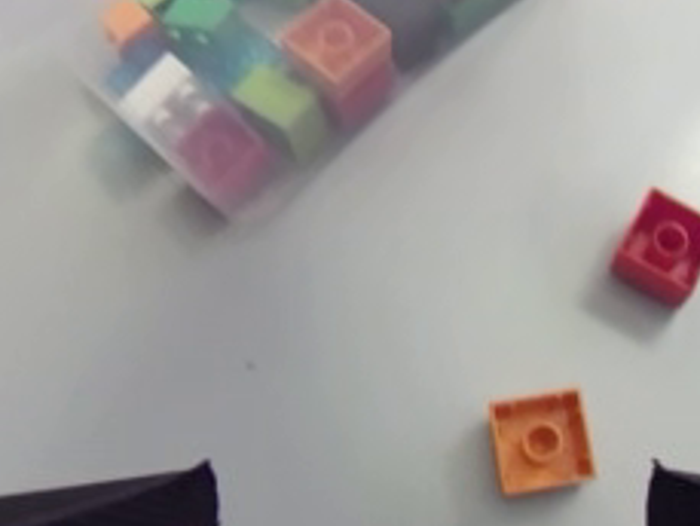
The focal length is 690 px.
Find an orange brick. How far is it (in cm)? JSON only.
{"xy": [542, 451], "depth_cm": 23.0}
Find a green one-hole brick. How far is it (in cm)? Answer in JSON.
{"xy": [270, 96], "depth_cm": 22.7}
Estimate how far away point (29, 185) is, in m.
0.305
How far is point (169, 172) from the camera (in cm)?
29.7
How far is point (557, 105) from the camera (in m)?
0.290
